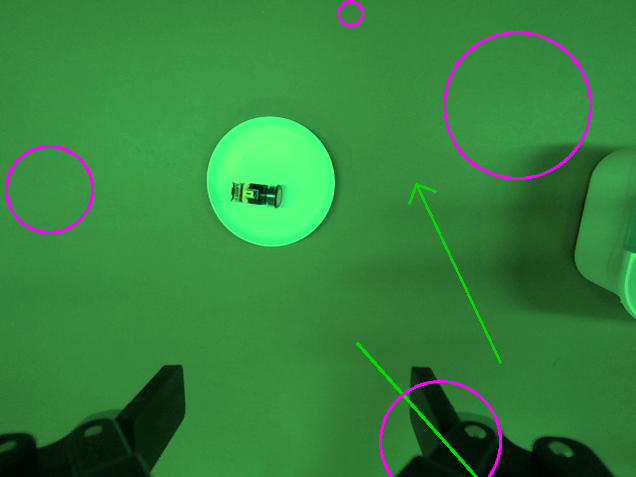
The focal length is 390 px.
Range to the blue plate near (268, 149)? 22.1 inches
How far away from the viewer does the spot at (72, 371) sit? 25.2 inches
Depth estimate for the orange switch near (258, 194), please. 21.3 inches
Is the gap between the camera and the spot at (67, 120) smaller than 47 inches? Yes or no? yes
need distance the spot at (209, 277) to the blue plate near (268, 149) 8.6 inches
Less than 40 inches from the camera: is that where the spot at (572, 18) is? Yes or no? yes
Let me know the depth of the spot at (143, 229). 23.4 inches
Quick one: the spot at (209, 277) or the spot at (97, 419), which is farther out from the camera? the spot at (209, 277)
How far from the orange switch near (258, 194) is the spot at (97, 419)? 17.6 inches
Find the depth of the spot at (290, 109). 21.9 inches
